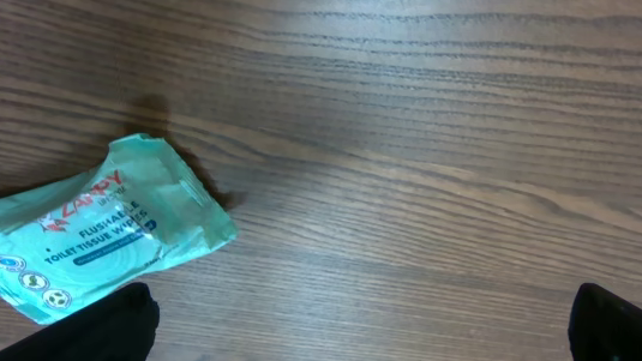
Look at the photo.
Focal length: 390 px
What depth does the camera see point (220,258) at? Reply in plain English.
Somewhere near 0.244 meters.
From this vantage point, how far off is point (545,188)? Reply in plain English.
It's roughly 0.245 meters from the lens.
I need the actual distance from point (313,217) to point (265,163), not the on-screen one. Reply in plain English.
Close to 0.045 meters.
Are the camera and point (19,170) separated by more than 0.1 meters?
yes
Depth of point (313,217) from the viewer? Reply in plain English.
Maybe 0.239 meters.
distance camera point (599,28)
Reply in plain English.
Maybe 0.208 meters.
